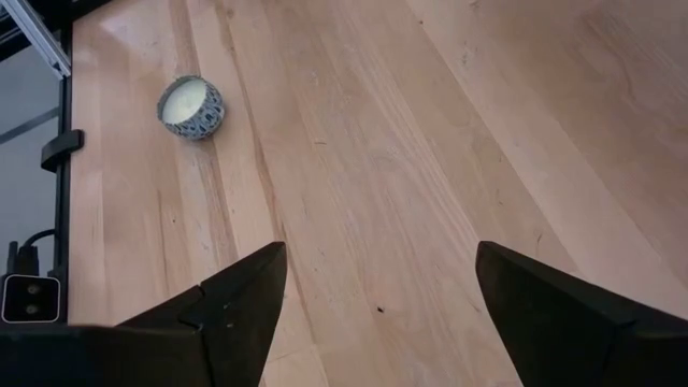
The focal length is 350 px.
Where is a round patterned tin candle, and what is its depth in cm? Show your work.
Location: (189, 105)
Endpoints: (170, 130), (213, 87)
Apparent size = sqrt((213 - 170)^2 + (130 - 87)^2) = 61 px
Real size ≈ 5.9 cm
Depth = focal length * real size / apparent size = 350 * 5.9 / 61 = 33.9 cm
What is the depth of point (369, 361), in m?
0.244
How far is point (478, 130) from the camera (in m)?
0.282
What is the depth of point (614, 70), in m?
0.270
